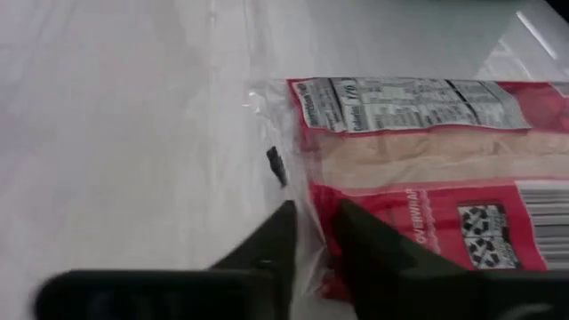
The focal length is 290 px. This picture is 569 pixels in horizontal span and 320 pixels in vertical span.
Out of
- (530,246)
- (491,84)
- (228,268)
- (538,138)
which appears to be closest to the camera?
(228,268)

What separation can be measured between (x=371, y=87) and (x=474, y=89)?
0.05 meters

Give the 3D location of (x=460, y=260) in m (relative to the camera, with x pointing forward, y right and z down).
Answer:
(0.092, 0.056, 0.032)

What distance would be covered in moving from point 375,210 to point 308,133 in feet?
0.13

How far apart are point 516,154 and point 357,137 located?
2.54 inches

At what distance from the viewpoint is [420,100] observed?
0.13 metres

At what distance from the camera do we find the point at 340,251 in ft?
0.30

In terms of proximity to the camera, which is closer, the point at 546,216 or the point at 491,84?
the point at 546,216

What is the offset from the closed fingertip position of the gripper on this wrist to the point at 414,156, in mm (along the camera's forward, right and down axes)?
(1, 39, -21)

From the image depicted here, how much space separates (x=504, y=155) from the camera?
0.372 ft

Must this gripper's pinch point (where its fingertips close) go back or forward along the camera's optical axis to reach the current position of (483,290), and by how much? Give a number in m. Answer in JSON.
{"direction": "back", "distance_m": 0.072}

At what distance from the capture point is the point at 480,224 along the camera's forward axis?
0.316 ft

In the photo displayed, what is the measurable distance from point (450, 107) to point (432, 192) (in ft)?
0.16

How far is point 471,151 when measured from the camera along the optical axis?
0.371 feet

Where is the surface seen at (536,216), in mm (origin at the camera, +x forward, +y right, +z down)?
(98, 86, 19)

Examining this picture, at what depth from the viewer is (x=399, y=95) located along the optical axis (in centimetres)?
12.8

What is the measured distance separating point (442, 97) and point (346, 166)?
63 mm

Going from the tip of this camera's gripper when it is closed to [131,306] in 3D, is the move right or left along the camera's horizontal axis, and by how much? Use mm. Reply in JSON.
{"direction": "left", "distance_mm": 30}

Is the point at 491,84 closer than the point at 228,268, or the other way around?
the point at 228,268

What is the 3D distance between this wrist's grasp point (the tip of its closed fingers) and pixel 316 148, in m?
0.02

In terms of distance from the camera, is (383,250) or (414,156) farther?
(414,156)

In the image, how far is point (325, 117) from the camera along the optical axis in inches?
4.62

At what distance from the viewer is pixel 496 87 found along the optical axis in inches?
5.55

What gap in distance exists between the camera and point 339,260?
9.0cm

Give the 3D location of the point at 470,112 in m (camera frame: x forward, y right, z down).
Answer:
(0.125, 0.081, -0.022)

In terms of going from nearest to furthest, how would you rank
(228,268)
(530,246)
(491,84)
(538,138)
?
(228,268)
(530,246)
(538,138)
(491,84)

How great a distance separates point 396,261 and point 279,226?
0.105 feet
